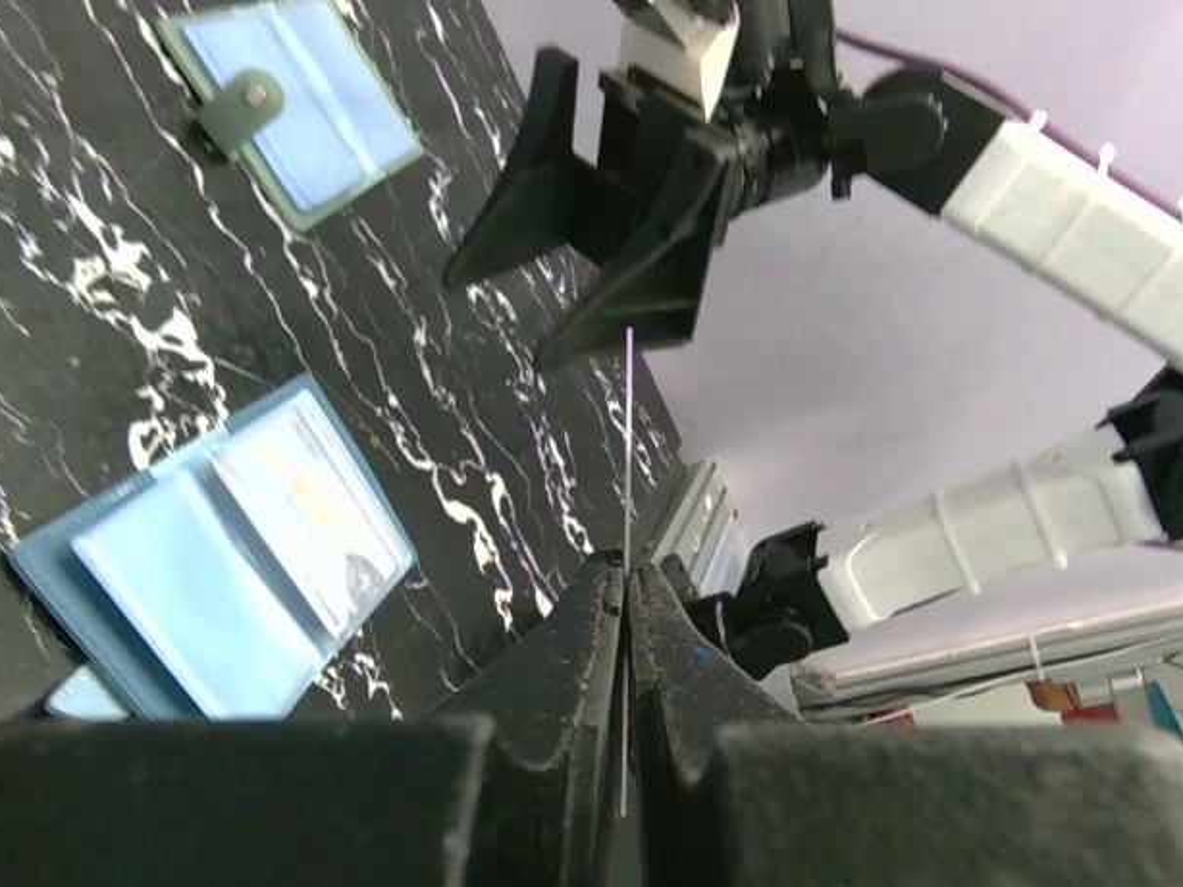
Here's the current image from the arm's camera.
Prompt: What is the length of the thin whitish credit card at its widest or tallest, whichever is longer?
Response: Looks like 9.1 centimetres.

